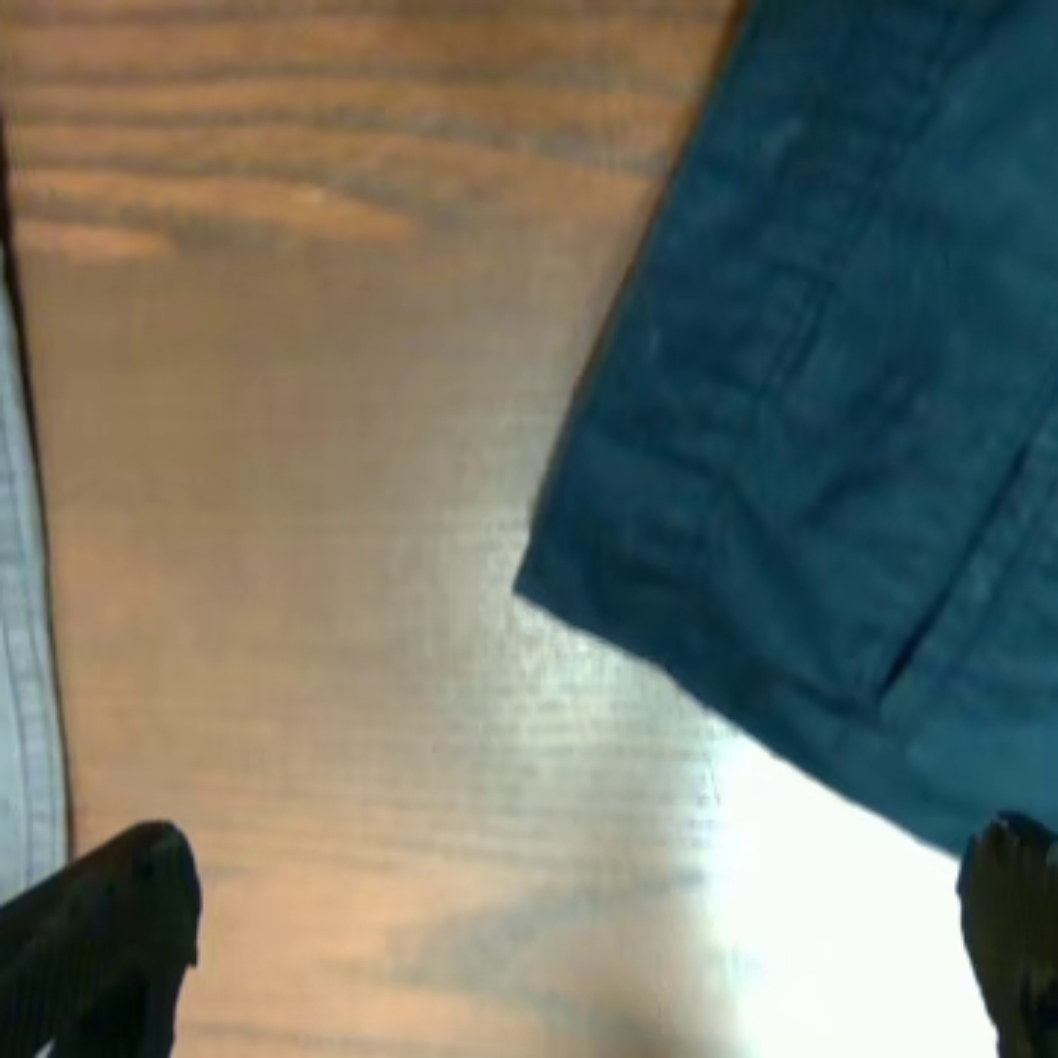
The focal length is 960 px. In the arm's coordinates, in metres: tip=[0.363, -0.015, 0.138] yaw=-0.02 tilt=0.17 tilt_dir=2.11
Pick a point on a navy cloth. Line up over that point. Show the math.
Navy cloth: pixel (1027, 501)
Going straight down, the gripper lands at: (631, 481)
Gap right in the picture ≈ 0.094 m
Gap up in the picture ≈ -0.001 m
Picture right, in the arm's axes = (cos(yaw), sin(yaw)) = (cos(-0.02), sin(-0.02)) = (1.000, -0.020)
Picture up, in the arm's axes = (-sin(yaw), cos(yaw)) = (0.020, 1.000)
Move = gap right × picture right + gap up × picture up = 0.094 × (1.000, -0.020) + (-0.001) × (0.020, 1.000) = (0.094, -0.003) m
Goal = tip + move = (0.363, -0.015) + (0.094, -0.003) = (0.457, -0.018) m
Length of the move = √(0.094² + (-0.003)²) = 0.094 m
Lined up already (within 0.02 m)? 0.094 ≥ 0.02, so no
